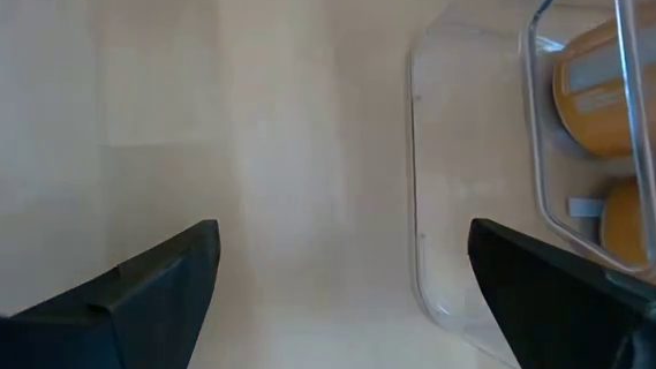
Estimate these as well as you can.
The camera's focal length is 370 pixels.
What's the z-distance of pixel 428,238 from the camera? 17.7 cm
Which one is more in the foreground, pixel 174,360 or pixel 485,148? Pixel 174,360
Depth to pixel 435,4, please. 19.9 cm
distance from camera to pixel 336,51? 17.6 cm
